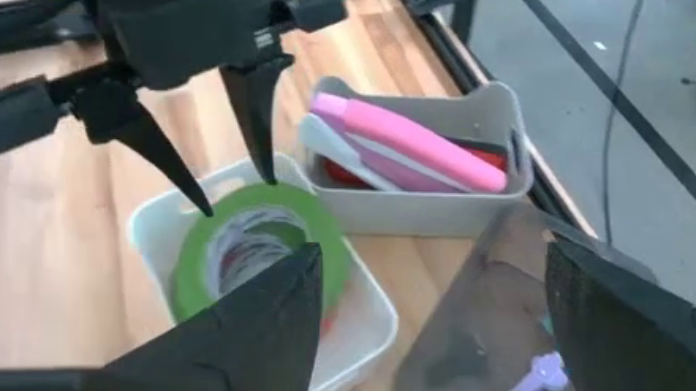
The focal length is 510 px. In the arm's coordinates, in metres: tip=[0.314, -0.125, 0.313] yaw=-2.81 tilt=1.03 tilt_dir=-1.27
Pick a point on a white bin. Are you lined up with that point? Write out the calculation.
White bin: at (358, 339)
Where the gripper would land if lowered straight down: below the picture
Gap right in the picture ≈ -0.021 m
Gap up in the picture ≈ 0.099 m
Picture right, in the arm's axes = (cos(yaw), sin(yaw)) = (cos(-2.81), sin(-2.81)) = (-0.946, -0.326)
Picture up, in the arm's axes = (-sin(yaw), cos(yaw)) = (0.326, -0.946)
Move = gap right * picture right + gap up * picture up = -0.021 * (-0.946, -0.326) + 0.099 * (0.326, -0.946) = (0.052, -0.087) m
Target = tip + move = (0.314, -0.125) + (0.052, -0.087) = (0.366, -0.212) m
Length of the move = sqrt(0.052^2 + (-0.087)^2) = 0.101 m
Lined up (within 0.02 m)? 0.101 >= 0.02, so no
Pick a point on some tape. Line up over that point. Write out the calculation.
Tape: at (266, 219)
Where the gripper would land if lowered straight down: below the picture
Gap right in the picture ≈ -0.097 m
Gap up in the picture ≈ 0.170 m
Picture right, in the arm's axes = (cos(yaw), sin(yaw)) = (cos(-2.81), sin(-2.81)) = (-0.946, -0.326)
Picture up, in the arm's axes = (-sin(yaw), cos(yaw)) = (0.326, -0.946)
Move = gap right * picture right + gap up * picture up = -0.097 * (-0.946, -0.326) + 0.170 * (0.326, -0.946) = (0.147, -0.129) m
Target = tip + move = (0.314, -0.125) + (0.147, -0.129) = (0.461, -0.254) m
Length of the move = sqrt(0.147^2 + (-0.129)^2) = 0.196 m
Lined up to begin with (within 0.02 m)? 0.196 >= 0.02, so no
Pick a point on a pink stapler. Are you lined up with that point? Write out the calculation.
Pink stapler: at (407, 154)
Where the gripper would land if lowered straight down: below the picture
Gap right in the picture ≈ 0.014 m
Gap up in the picture ≈ 0.225 m
Picture right, in the arm's axes = (cos(yaw), sin(yaw)) = (cos(-2.81), sin(-2.81)) = (-0.946, -0.326)
Picture up, in the arm's axes = (-sin(yaw), cos(yaw)) = (0.326, -0.946)
Move = gap right * picture right + gap up * picture up = 0.014 * (-0.946, -0.326) + 0.225 * (0.326, -0.946) = (0.060, -0.217) m
Target = tip + move = (0.314, -0.125) + (0.060, -0.217) = (0.374, -0.342) m
Length of the move = sqrt(0.060^2 + (-0.217)^2) = 0.225 m
Lined up (within 0.02 m)? 0.225 >= 0.02, so no
